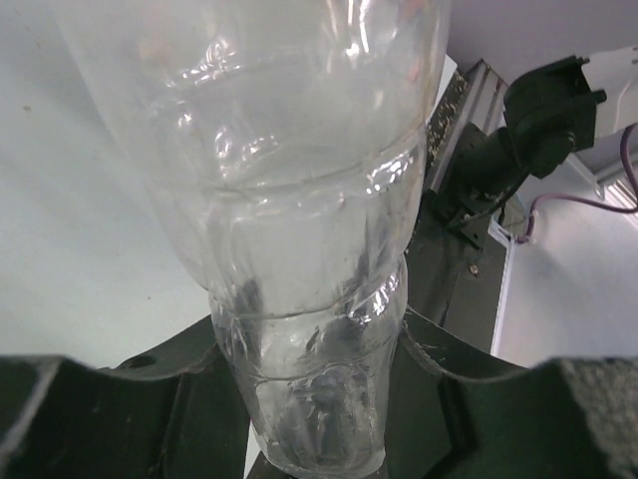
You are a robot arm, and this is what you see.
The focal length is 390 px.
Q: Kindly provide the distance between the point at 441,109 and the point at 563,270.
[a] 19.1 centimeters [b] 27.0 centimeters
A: [b]
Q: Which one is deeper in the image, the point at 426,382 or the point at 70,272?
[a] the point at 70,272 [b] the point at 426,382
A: [a]
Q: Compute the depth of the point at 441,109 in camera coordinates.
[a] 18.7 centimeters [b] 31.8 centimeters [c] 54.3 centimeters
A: [c]
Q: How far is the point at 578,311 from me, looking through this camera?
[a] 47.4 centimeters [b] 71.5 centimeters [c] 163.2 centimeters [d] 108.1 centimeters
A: [a]
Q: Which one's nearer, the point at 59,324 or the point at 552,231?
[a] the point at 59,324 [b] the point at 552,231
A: [a]
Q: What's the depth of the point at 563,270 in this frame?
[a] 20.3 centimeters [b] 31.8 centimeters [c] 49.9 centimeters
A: [c]
